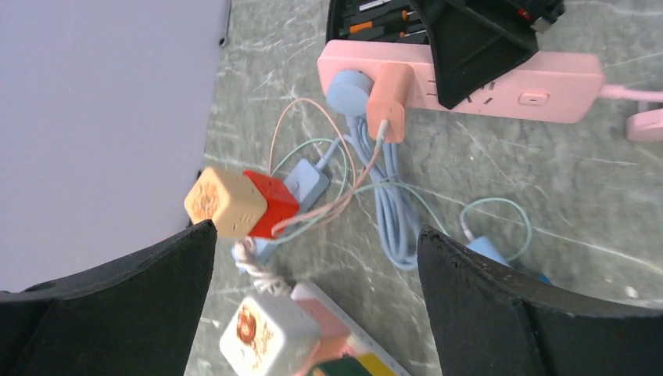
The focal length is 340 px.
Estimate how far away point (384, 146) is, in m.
0.358
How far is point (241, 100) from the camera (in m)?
0.587
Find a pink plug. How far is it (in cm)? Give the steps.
Position in the image: (385, 109)
Edges: (369, 98), (404, 104)
Apparent span = √((404 - 369)² + (104 - 98)²) = 36 px
True span ≈ 2.5 cm
Depth = focal length · true span / apparent span = 340 · 2.5 / 36 = 23.6 cm
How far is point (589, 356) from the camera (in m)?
0.054
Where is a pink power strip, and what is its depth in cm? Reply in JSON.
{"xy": [549, 90], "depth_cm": 23.3}
